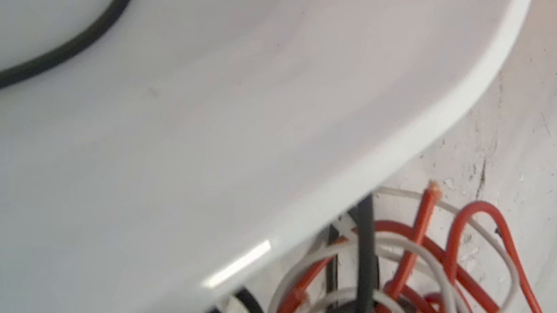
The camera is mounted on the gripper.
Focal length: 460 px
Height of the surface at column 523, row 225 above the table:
0mm
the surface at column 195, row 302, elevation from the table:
67mm
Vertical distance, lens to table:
117mm
